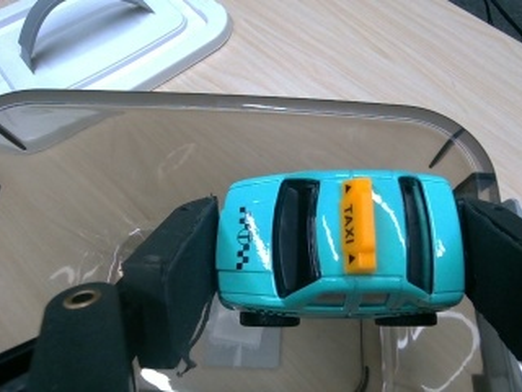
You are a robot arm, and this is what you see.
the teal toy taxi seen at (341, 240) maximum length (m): 0.058
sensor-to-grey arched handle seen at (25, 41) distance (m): 0.312
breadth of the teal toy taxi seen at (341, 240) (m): 0.035
